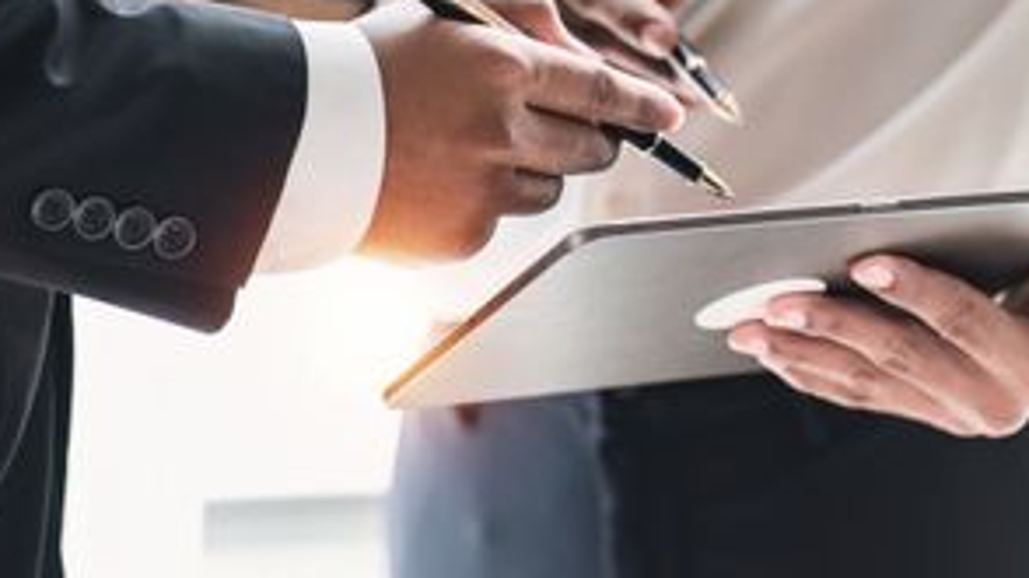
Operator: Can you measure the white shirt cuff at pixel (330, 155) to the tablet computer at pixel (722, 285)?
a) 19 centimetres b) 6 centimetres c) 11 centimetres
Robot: a)
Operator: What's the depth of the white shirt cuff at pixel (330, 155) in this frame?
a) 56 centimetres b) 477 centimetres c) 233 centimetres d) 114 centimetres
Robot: d)
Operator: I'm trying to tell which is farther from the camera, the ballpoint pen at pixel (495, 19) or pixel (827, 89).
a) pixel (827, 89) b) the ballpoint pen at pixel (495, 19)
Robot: a)
